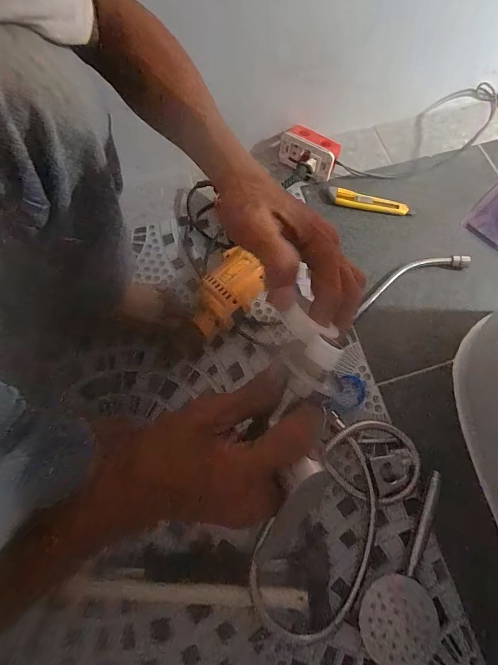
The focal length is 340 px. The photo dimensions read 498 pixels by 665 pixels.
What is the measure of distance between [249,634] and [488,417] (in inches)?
16.90

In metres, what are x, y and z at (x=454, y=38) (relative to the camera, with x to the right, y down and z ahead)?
(0.364, -0.522, 0.487)

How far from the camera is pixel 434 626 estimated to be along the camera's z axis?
424 millimetres

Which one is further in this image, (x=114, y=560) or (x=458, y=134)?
(x=458, y=134)

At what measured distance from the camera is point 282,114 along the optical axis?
0.56 meters

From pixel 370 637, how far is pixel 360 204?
2.028 feet

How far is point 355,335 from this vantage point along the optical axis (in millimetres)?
535

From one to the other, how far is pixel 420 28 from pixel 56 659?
3.317 feet

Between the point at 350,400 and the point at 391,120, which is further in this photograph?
the point at 391,120

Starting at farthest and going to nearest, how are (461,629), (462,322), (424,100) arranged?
(424,100) > (462,322) > (461,629)

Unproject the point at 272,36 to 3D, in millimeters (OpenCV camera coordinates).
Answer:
(40, -463, 464)

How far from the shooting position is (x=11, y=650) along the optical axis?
0.49m

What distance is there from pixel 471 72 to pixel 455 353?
0.56 meters

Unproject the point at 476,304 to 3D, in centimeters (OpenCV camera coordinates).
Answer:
(38.4, -5.2, 51.2)

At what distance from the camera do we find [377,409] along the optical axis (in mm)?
501

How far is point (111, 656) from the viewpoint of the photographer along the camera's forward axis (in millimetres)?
481

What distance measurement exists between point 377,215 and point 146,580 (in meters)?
0.65

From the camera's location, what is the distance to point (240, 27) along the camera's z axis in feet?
1.51

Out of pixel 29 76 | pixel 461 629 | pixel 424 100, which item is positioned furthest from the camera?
pixel 424 100

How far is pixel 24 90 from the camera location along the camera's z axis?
21.5 centimetres

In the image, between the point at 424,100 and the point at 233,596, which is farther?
the point at 424,100

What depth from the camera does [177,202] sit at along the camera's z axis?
2.111 feet

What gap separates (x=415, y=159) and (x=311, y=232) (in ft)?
1.89
